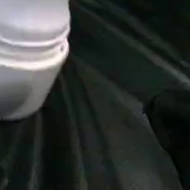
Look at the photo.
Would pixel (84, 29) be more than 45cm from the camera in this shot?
No
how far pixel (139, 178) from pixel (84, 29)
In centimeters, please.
15.1
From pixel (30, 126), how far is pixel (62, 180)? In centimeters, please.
3.6
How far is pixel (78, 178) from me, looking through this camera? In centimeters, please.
16.7
